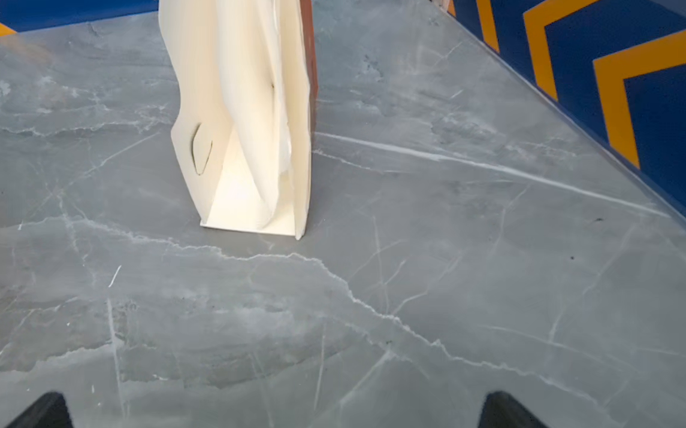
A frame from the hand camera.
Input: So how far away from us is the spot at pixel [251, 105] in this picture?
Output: 6.8 inches.
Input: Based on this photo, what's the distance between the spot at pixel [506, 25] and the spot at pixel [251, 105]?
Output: 12.9 inches.
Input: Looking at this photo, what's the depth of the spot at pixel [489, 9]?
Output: 16.6 inches.
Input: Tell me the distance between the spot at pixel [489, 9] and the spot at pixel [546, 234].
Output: 11.4 inches.
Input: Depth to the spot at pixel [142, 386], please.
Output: 6.2 inches.
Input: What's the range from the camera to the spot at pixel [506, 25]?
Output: 16.0 inches.
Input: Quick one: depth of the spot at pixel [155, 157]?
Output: 9.4 inches.
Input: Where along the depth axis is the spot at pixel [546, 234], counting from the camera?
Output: 8.7 inches.
